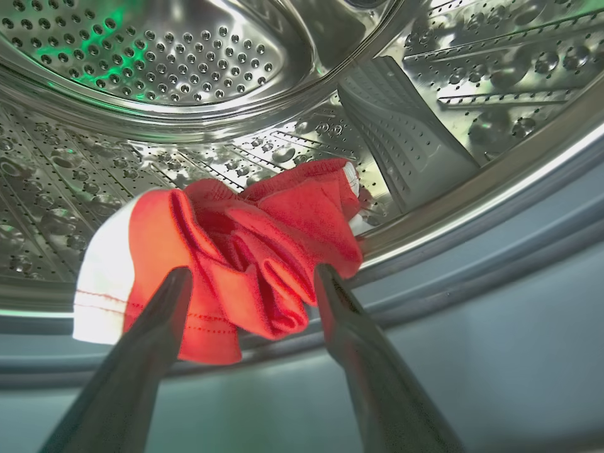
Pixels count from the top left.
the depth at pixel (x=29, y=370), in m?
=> around 0.131 meters
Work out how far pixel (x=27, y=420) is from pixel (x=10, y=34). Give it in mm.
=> around 364 millimeters
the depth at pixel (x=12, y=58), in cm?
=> around 28.4 centimeters
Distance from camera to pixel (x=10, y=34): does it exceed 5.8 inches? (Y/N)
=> Y
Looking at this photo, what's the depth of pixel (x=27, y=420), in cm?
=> around 12.0 centimeters
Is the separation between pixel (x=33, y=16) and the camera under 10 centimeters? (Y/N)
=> N
